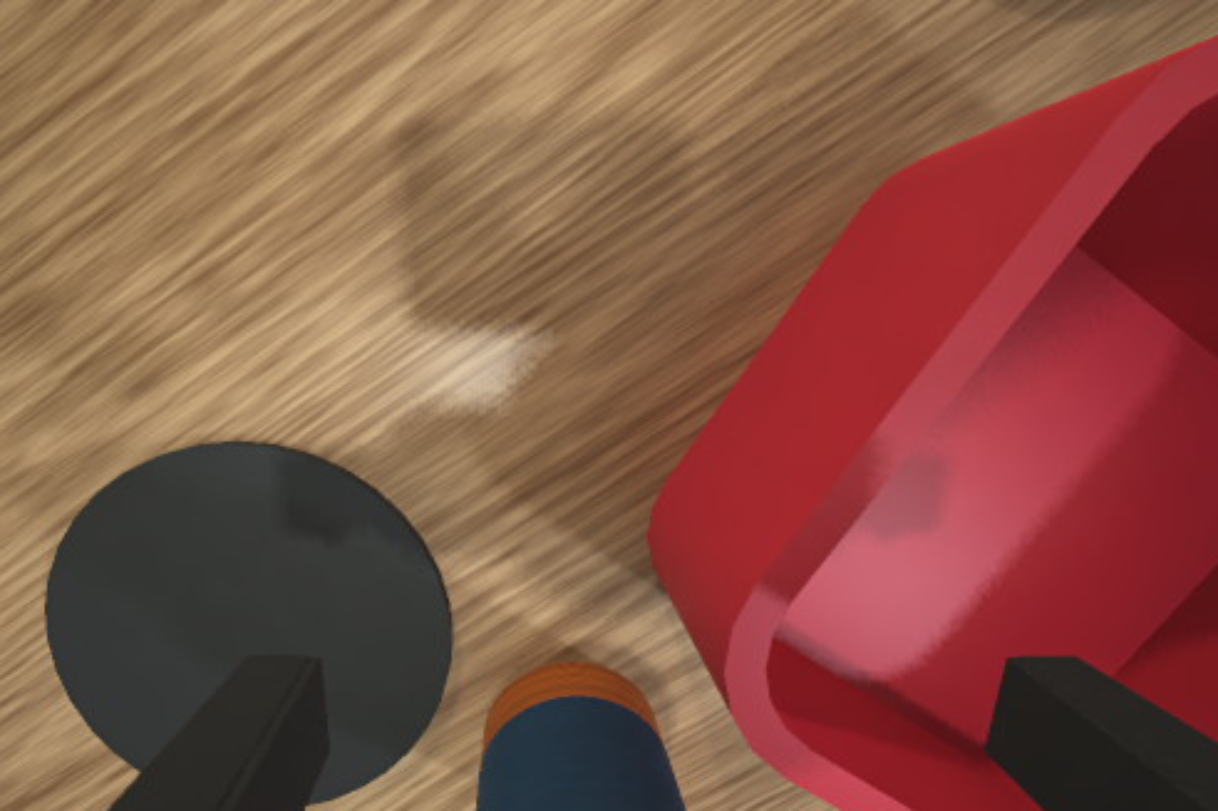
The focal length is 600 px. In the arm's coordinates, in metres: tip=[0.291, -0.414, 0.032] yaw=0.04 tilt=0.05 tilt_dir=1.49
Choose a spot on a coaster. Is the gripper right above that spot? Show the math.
Coaster: pixel (249, 584)
Going straight down, the gripper lands at: (595, 520)
Offset right in the image ≈ -0.086 m
Offset up in the image ≈ -0.016 m
Image right, in the arm's axes = (cos(yaw), sin(yaw)) = (cos(0.04), sin(0.04)) = (0.999, 0.040)
Image up, in the arm's axes = (-sin(yaw), cos(yaw)) = (-0.040, 0.999)
Move = offset right × image right + offset up × image up = -0.086 × (0.999, 0.040) + (-0.016) × (-0.040, 0.999) = (-0.085, -0.019) m
Target = tip + move = (0.291, -0.414) + (-0.085, -0.019) = (0.206, -0.433) m
Distance to move = √((-0.085)² + (-0.019)²) = 0.087 m
Lined up (within 0.02 m)? 0.087 ≥ 0.02, so no
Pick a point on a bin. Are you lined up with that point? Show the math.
Bin: pixel (995, 497)
Going straight down, the gripper lands at: (595, 520)
Offset right in the image ≈ 0.098 m
Offset up in the image ≈ 0.007 m
Image right, in the arm's axes = (cos(yaw), sin(yaw)) = (cos(0.04), sin(0.04)) = (0.999, 0.040)
Image up, in the arm's axes = (-sin(yaw), cos(yaw)) = (-0.040, 0.999)
Move = offset right × image right + offset up × image up = 0.098 × (0.999, 0.040) + 0.007 × (-0.040, 0.999) = (0.098, 0.011) m
Target = tip + move = (0.291, -0.414) + (0.098, 0.011) = (0.389, -0.403) m
Distance to move = √(0.098² + 0.011²) = 0.099 m
Lined up (within 0.02 m)? 0.099 ≥ 0.02, so no
